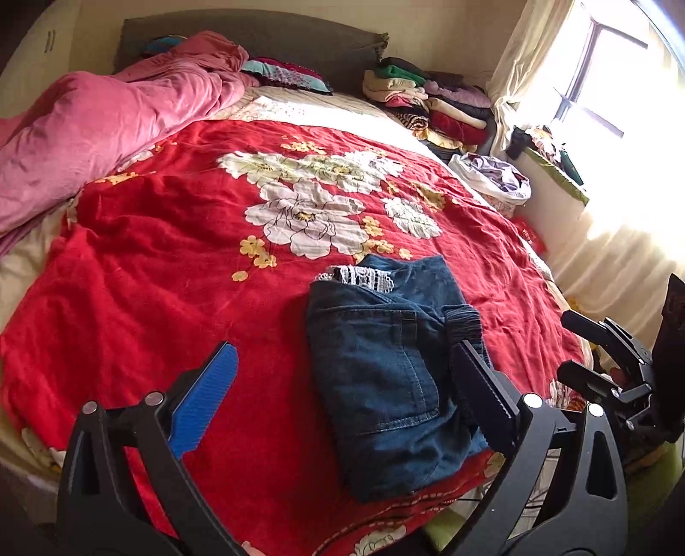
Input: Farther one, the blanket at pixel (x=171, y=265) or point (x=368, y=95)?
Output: point (x=368, y=95)
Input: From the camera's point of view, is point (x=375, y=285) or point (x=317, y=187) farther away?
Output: point (x=317, y=187)
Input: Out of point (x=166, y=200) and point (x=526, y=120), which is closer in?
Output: point (x=166, y=200)
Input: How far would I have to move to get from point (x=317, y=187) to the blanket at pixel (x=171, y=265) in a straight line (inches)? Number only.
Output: 9.6
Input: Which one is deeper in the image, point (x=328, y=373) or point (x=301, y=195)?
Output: point (x=301, y=195)
